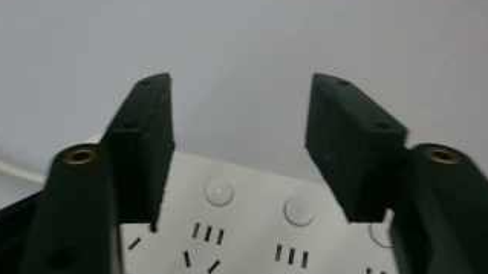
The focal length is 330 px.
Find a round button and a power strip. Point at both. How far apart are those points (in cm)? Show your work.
Round button: at (221, 190), depth ≈ 17.7 cm
Power strip: at (256, 239), depth ≈ 16.6 cm
Offset in the image plane ≈ 2.8 cm
Depth offset = 17.7 - 16.6 = 1.1 cm
Straight-line distance = √(offset in the image plane² + depth offset²) = √(2.8² + 1.1²) = 3.0 cm
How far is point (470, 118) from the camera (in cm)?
21.7
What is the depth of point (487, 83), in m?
0.227
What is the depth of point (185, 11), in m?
0.282
